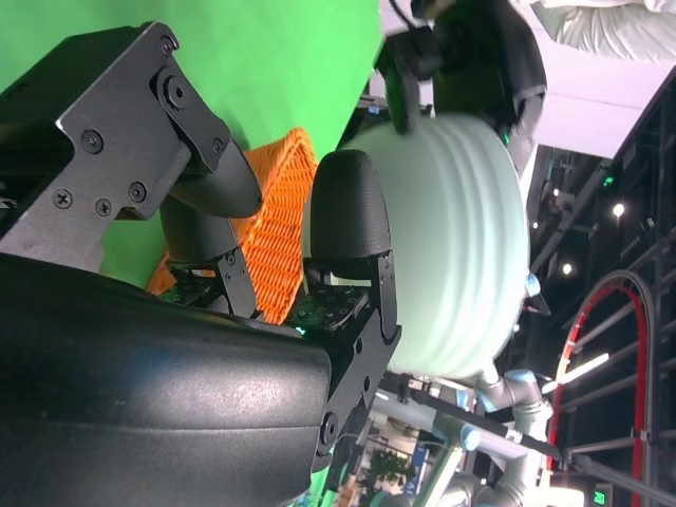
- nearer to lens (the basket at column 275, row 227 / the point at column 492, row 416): basket at column 275, row 227
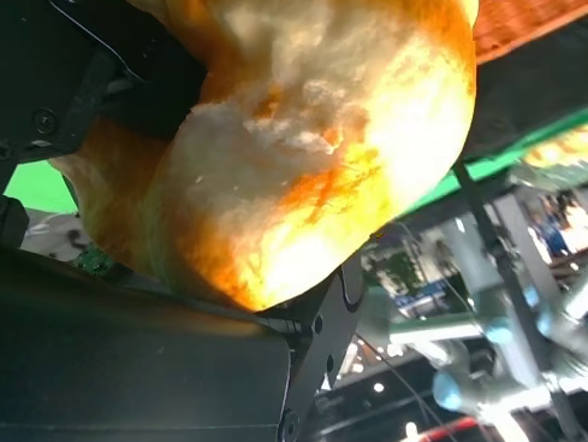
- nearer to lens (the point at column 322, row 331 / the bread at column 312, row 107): bread at column 312, row 107
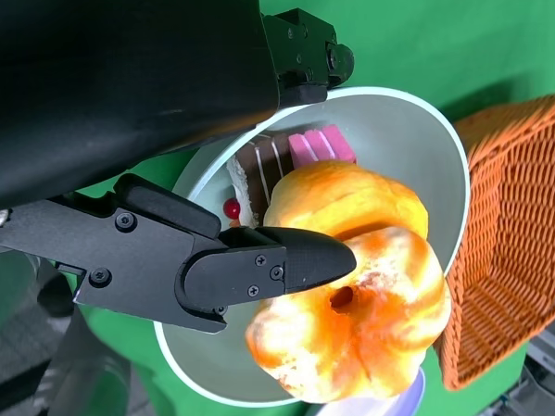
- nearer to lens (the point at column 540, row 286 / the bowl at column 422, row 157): bowl at column 422, row 157
